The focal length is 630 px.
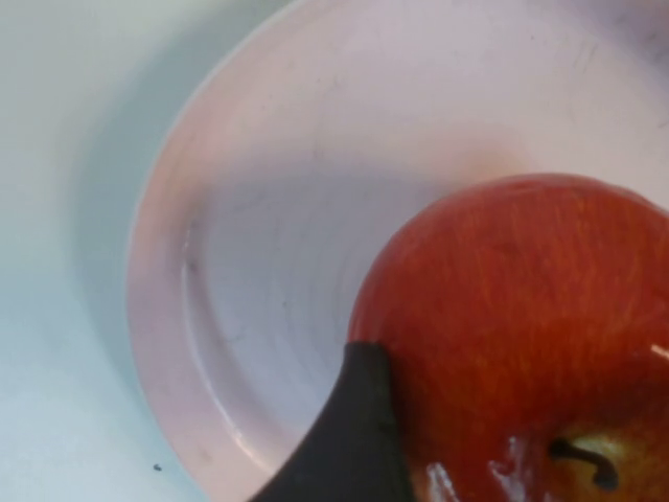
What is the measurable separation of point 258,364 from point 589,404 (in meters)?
0.12

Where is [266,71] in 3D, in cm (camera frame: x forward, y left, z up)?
(15.9, 1.6, 4.8)

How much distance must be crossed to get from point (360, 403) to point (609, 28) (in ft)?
0.38

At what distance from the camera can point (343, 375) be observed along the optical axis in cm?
9.8

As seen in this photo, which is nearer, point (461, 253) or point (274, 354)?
point (461, 253)

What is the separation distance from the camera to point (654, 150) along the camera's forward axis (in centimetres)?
16.3

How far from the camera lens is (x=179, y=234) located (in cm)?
18.0

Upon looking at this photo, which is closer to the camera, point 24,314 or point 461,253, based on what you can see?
point 461,253

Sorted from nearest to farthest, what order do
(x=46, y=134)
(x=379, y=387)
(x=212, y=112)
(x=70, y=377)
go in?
(x=379, y=387) → (x=212, y=112) → (x=46, y=134) → (x=70, y=377)

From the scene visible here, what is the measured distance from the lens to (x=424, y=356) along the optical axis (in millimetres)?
100

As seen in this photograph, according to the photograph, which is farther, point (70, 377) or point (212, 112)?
point (70, 377)

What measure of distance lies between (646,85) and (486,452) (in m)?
0.11

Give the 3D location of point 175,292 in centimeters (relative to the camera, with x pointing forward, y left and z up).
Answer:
(18.7, 4.6, -0.8)

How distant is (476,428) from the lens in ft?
0.32

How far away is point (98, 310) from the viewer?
0.668 ft

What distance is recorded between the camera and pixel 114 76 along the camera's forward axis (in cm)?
17.7

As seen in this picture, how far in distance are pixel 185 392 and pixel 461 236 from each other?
122mm

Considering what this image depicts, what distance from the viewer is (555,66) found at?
0.521 feet

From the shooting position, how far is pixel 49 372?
0.21 metres

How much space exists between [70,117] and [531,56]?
12.7cm

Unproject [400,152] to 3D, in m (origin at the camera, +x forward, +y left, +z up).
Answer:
(0.171, -0.019, 0.031)

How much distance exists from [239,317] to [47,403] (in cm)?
7.9

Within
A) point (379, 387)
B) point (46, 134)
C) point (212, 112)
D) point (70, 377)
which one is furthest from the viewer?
point (70, 377)
